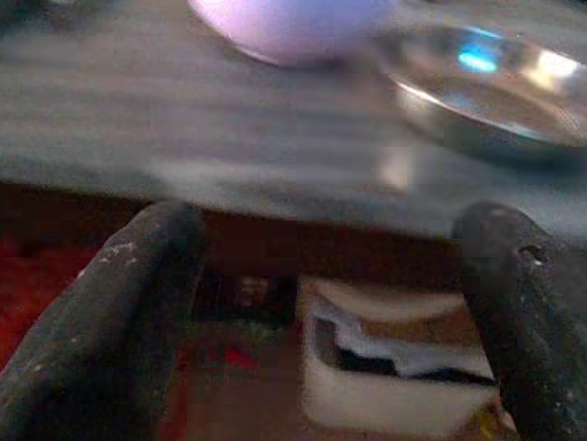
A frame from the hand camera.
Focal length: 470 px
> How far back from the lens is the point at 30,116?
9.1 inches
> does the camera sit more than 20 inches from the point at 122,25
no
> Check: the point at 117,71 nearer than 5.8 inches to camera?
no
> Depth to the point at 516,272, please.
2.8 inches
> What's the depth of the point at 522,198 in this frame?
9.3 inches
